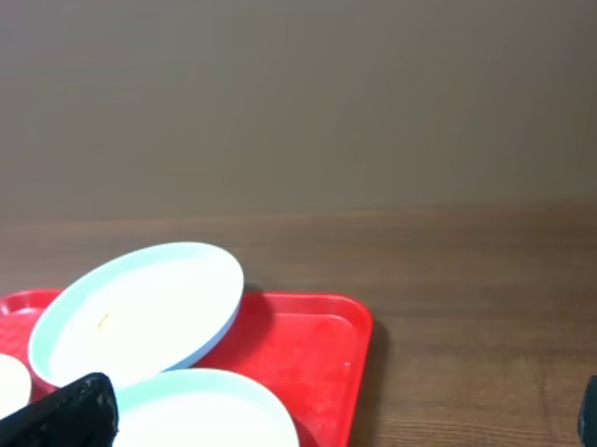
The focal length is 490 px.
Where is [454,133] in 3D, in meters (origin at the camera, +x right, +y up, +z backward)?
(0.186, 0.108, -0.560)

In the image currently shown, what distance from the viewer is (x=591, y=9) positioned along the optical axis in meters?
0.469

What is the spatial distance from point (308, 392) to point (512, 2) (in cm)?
43.7

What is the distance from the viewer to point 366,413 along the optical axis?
1.071 feet

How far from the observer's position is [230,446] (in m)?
0.319

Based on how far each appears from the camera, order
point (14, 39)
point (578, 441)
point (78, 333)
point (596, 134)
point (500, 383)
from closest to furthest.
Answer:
point (578, 441), point (500, 383), point (78, 333), point (596, 134), point (14, 39)

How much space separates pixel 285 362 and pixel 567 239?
0.321 meters

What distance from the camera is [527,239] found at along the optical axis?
494 millimetres

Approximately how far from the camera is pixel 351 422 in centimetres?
31.9

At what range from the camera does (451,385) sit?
13.20 inches

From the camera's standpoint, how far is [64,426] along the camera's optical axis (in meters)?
0.083

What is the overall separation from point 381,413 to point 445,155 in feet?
1.151

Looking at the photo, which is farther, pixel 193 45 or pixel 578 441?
pixel 193 45

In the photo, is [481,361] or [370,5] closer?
[481,361]

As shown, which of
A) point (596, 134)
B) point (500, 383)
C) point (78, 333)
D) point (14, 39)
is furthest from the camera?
point (14, 39)

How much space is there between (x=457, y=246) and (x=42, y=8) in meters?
0.563

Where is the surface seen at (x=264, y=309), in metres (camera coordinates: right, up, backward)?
(-0.030, -0.079, -0.453)

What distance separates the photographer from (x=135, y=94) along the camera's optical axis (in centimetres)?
63.3

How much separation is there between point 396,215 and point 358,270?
130 millimetres

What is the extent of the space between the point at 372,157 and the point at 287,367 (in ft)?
1.014

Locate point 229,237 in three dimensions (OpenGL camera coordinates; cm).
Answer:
(-8.4, -1.7, -61.3)

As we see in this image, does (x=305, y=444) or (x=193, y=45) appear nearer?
(x=305, y=444)

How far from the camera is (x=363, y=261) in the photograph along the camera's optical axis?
1.678 feet
